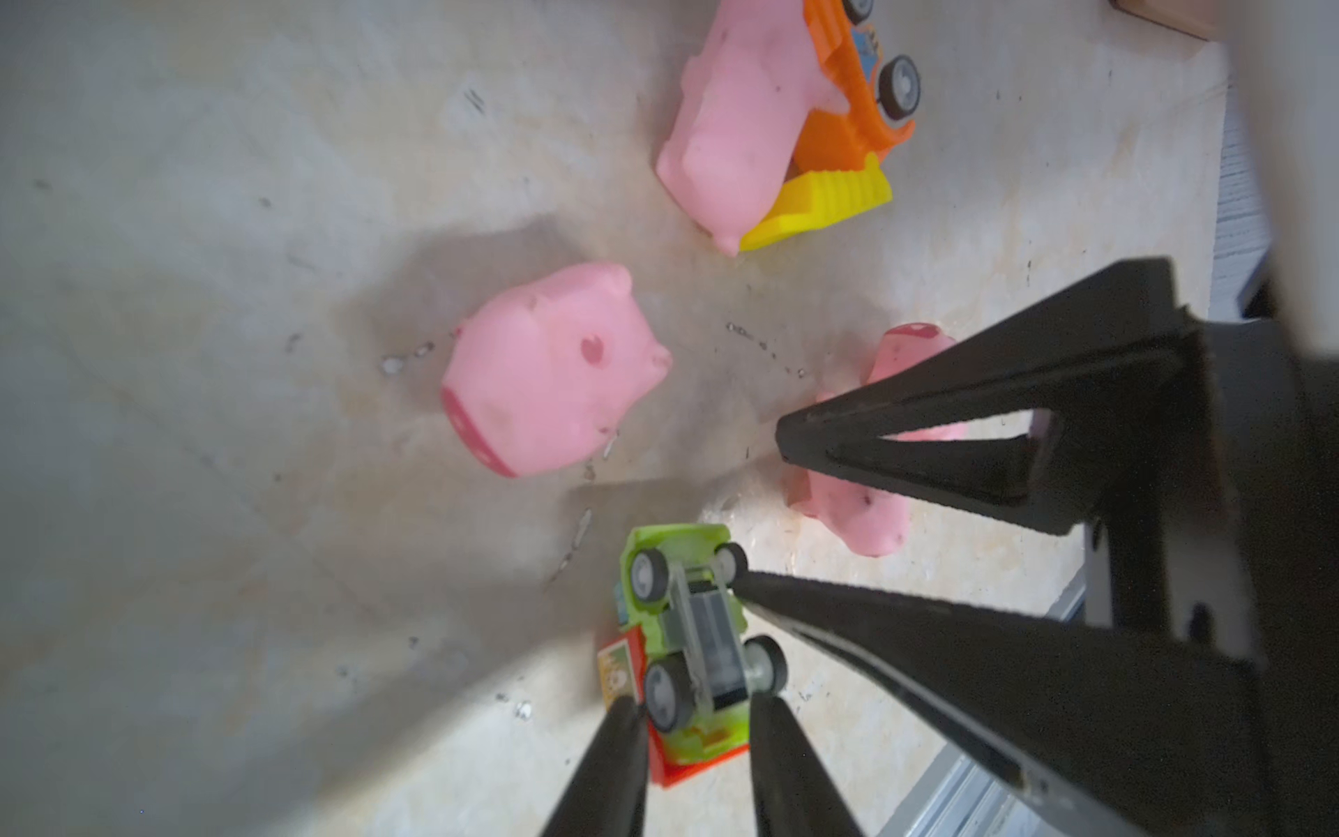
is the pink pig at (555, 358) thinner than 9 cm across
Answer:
yes
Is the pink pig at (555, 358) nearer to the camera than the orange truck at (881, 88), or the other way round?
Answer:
the pink pig
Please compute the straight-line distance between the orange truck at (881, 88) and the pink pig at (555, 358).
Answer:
4.1 in
